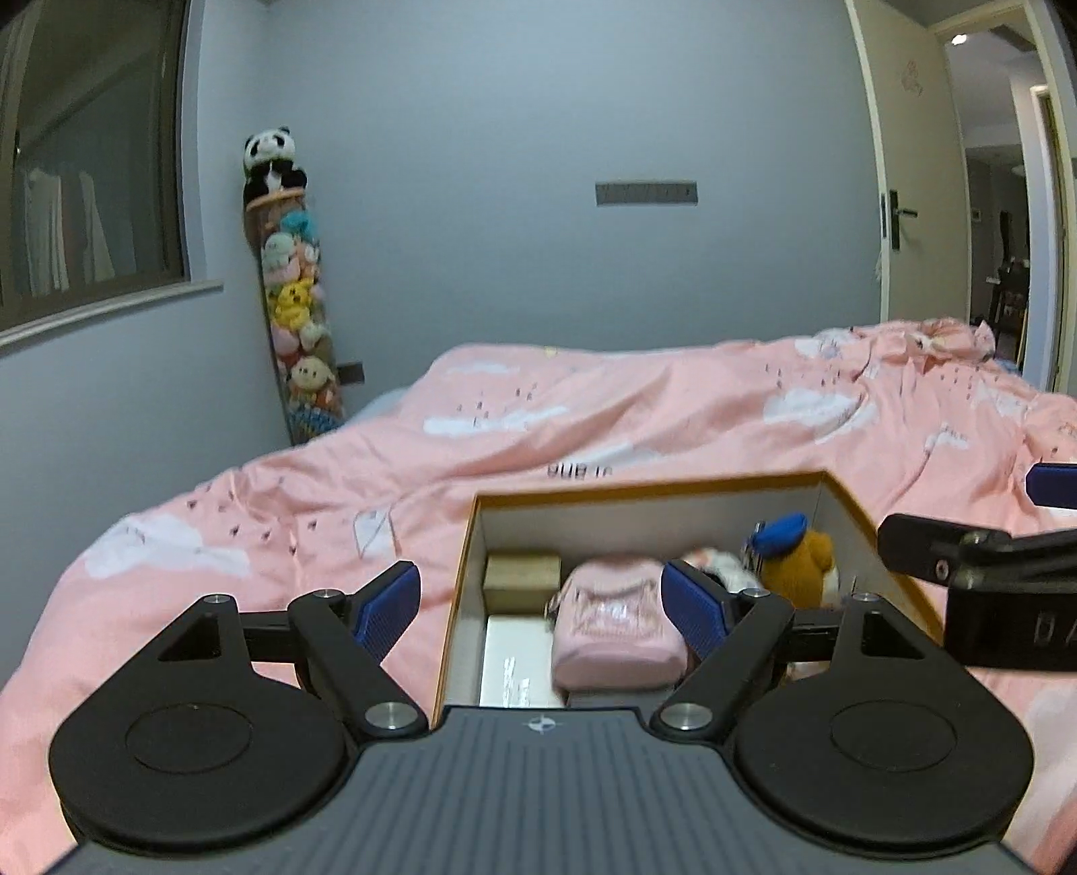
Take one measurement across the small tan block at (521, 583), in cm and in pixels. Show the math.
Actual size ≈ 4.9 cm
Endpoints: (520, 615), (522, 554)
Size in the image = √((522 - 520)² + (615 - 554)²) = 61 px
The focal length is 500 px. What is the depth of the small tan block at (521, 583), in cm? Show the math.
Depth = focal length · actual size / size in the image = 500 · 4.9 / 61 = 40.2 cm
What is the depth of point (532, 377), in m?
1.027
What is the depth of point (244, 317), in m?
1.731
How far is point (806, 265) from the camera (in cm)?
185.5
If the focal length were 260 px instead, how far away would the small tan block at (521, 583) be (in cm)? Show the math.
Depth = focal length · actual size / size in the image = 260 · 4.9 / 61 = 20.9 cm
